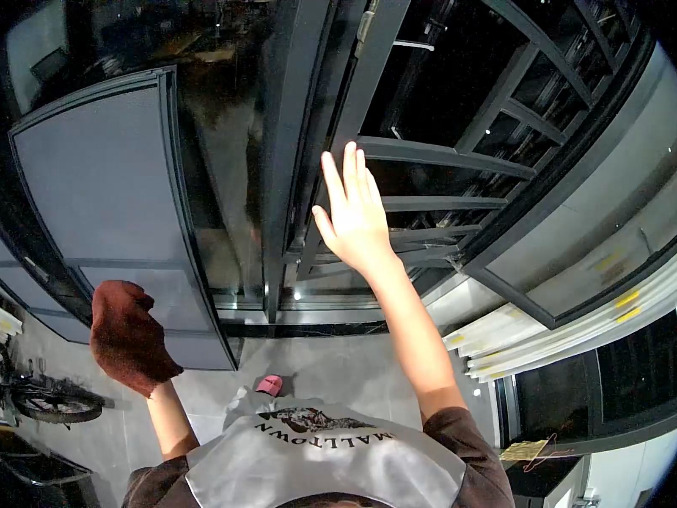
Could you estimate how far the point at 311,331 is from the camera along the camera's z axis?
52.28 inches

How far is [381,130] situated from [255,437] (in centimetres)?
108.0

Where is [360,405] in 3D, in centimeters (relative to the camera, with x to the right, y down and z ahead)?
(12.7, 81.9, 123.8)

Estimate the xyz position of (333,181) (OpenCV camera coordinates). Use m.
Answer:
(-0.005, -0.083, 0.293)

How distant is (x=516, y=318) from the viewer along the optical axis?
1.03 m

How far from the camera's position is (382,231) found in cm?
31.4

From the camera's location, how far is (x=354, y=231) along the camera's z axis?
0.30m

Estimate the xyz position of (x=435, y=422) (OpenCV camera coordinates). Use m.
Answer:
(0.122, 0.207, 0.257)

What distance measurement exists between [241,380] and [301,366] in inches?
12.90

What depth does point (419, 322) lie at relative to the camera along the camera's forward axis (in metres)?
0.31

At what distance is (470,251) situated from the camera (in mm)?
749

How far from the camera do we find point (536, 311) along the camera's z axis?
0.74 meters

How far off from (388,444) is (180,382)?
3.861 feet

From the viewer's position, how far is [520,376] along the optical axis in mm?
1278

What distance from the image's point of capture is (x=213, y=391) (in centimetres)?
106.8
